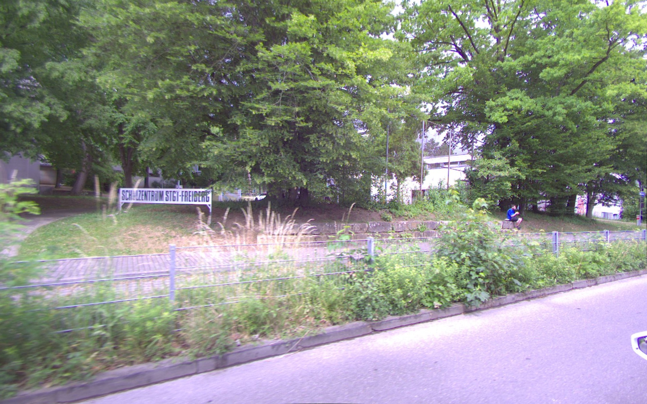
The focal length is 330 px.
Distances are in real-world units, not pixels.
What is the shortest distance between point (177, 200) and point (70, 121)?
580cm

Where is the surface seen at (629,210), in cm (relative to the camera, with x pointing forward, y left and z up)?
(3432, -3142, -59)

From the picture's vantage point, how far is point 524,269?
5.91m

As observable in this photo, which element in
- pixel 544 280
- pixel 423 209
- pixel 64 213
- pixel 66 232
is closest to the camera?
pixel 544 280

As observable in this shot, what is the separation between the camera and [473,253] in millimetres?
5902

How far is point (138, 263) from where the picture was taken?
7.05 m

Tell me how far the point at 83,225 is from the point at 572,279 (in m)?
13.2

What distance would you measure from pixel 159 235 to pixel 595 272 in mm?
11154

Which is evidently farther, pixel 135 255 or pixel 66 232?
pixel 66 232

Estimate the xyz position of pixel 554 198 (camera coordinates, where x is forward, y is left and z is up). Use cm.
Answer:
(2339, -1612, 39)

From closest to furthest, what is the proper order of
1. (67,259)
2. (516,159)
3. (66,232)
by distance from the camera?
(67,259) < (66,232) < (516,159)

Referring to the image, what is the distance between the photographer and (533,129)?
17532 mm

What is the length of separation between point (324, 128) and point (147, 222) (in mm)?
6506

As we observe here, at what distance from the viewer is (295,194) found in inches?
520

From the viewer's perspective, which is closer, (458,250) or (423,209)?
(458,250)

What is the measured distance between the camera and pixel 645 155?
71.7 ft

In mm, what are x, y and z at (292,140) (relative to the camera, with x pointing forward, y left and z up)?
(11268, 1142, 2073)

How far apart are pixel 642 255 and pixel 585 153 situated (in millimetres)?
10731

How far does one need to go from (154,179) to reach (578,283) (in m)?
69.2

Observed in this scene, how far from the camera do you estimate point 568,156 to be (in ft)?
57.7

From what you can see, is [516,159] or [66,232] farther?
[516,159]

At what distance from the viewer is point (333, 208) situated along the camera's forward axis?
13.5m

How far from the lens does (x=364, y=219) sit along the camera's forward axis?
495 inches
